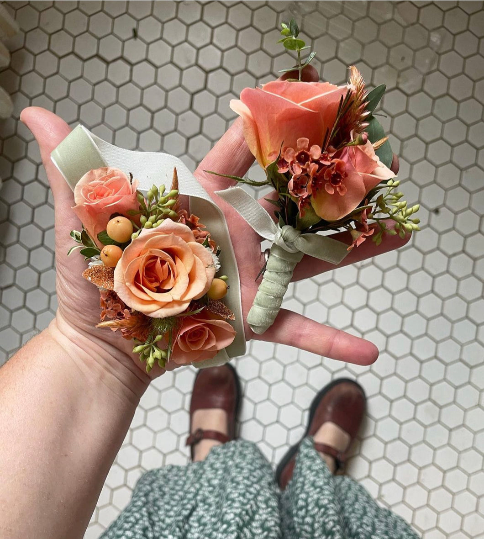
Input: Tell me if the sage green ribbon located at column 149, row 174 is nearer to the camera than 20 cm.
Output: No
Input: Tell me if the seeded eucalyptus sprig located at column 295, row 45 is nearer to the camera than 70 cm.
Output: Yes
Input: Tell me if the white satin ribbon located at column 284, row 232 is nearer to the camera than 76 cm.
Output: Yes
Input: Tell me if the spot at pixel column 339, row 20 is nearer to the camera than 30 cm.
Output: No
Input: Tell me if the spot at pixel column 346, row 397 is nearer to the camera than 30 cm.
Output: No
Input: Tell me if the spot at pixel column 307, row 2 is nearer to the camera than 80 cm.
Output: Yes
